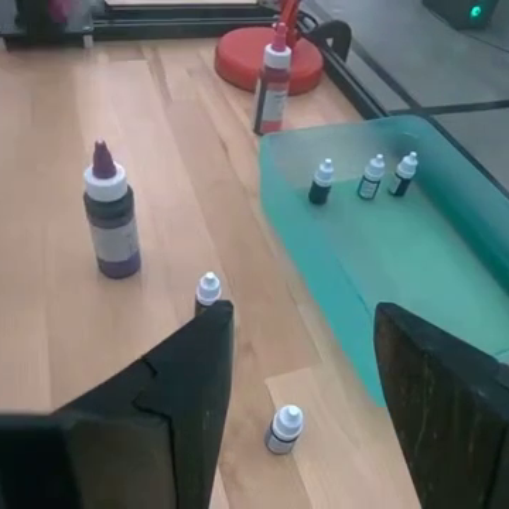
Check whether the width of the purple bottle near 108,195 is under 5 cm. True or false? true
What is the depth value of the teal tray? 43.6 cm or so.
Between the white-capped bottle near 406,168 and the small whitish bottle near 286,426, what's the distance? They're about 29.3 cm apart.
